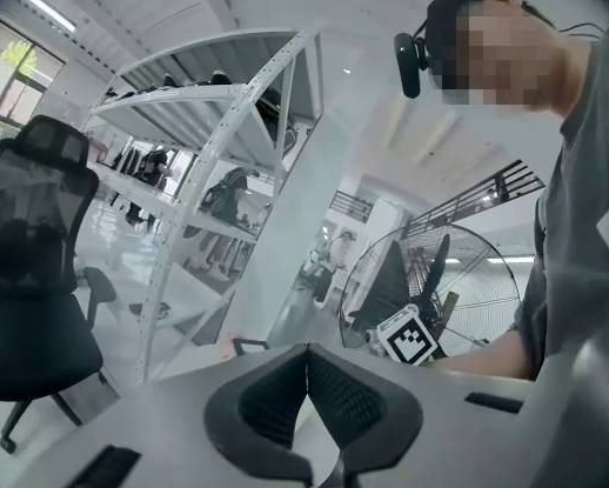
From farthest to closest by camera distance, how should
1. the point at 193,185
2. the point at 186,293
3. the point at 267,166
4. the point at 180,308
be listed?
the point at 267,166 > the point at 186,293 > the point at 180,308 > the point at 193,185

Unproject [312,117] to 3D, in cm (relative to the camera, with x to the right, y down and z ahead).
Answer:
(4.9, -82.2, 101.8)

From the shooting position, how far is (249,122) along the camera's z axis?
619 mm

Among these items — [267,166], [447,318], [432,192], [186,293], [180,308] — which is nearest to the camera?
[180,308]

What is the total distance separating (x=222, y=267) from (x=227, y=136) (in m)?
2.261

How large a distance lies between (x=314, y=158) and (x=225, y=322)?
0.987m

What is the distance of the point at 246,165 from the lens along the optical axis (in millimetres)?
1078

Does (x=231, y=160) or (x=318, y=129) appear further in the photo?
(x=231, y=160)

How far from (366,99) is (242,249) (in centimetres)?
247.3

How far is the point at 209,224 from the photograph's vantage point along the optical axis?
1.902 ft

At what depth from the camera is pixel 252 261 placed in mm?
858

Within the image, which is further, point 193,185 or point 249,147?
point 249,147

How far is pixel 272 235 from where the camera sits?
862 mm

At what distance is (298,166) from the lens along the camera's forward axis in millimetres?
875

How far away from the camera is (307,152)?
0.877 meters

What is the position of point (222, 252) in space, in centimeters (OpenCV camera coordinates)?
(-117.5, 11.1, 241.9)

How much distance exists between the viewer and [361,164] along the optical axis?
4330mm

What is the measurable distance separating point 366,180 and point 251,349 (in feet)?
16.192

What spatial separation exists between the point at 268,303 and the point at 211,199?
6.074ft

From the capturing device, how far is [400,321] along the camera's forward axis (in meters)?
0.220

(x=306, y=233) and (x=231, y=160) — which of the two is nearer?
(x=306, y=233)

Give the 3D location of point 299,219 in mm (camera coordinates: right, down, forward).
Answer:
(-26, -121, 863)

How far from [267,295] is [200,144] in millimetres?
1115
